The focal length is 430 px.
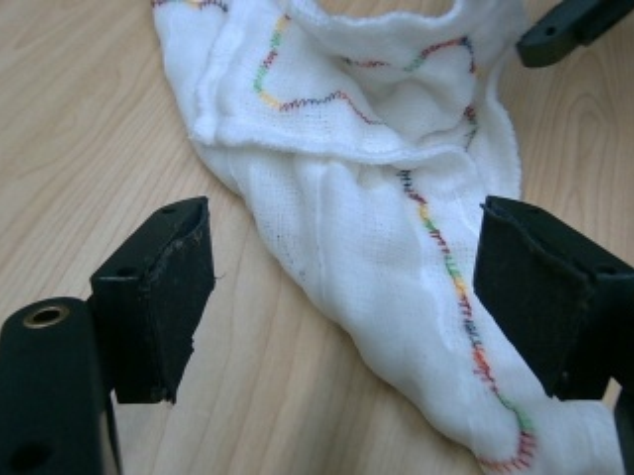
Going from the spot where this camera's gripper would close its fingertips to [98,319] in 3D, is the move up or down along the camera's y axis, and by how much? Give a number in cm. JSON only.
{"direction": "down", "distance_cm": 1.8}

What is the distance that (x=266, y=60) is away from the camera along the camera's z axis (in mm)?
192

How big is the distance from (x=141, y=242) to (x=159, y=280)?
11 millimetres

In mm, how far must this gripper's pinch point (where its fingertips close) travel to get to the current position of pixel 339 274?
43

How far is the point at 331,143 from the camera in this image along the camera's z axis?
16.5 cm

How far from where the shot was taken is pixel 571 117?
0.217 metres

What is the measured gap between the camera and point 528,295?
0.286ft

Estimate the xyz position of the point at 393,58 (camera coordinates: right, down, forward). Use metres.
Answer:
(0.030, -0.072, 0.171)

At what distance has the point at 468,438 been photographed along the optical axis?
0.427ft

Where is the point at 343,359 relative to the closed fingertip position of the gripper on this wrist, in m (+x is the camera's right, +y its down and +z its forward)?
(0.005, 0.048, 0.046)

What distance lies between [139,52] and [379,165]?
0.514 feet

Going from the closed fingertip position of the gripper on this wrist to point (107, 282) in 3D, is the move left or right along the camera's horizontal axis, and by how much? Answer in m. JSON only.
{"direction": "left", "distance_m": 0.038}

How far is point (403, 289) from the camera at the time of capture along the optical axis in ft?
0.488

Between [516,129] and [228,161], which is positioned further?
[516,129]

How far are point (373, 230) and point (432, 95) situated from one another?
0.237 feet

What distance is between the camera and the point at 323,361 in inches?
6.05

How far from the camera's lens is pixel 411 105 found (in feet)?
0.610

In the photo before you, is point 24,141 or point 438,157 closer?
point 438,157

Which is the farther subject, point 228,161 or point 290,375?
point 228,161

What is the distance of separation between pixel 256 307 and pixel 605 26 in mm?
164

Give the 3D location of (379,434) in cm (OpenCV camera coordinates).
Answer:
(2.1, 6.5, 14.2)

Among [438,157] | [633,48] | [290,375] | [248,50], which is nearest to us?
[290,375]

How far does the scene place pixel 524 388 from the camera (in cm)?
13.4

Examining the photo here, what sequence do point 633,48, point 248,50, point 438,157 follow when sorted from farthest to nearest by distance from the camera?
1. point 633,48
2. point 248,50
3. point 438,157

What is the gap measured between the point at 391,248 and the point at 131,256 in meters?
0.097

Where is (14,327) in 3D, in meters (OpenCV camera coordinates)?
(-0.047, 0.014, 0.067)

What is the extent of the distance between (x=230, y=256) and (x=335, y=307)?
51 millimetres
